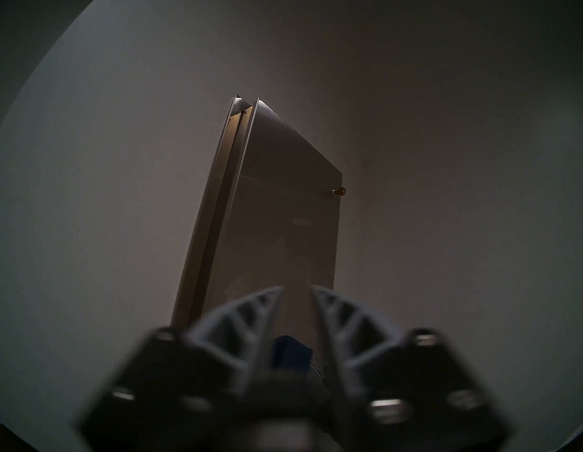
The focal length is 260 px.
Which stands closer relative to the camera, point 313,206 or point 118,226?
point 118,226

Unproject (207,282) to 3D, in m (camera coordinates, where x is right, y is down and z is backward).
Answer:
(-0.114, 0.077, -0.343)

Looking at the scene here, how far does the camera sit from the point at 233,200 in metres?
0.38

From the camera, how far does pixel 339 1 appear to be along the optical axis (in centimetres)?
90.2

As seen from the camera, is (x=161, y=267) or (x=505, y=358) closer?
(x=161, y=267)

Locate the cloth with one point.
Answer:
(290, 353)

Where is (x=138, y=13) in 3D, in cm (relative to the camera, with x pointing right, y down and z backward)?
(-24.6, -33.7, -32.7)

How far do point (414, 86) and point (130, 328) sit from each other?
100.3 centimetres

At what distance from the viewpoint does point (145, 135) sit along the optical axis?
340mm

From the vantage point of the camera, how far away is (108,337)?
0.28 metres

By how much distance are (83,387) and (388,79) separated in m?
1.14

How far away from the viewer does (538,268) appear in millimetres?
479

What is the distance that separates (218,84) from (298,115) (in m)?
0.23

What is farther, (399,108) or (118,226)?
(399,108)

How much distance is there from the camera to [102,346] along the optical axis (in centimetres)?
27.1

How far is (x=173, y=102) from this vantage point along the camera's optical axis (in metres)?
0.37

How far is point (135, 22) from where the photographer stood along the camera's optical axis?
1.067 feet

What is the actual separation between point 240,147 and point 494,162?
0.64m
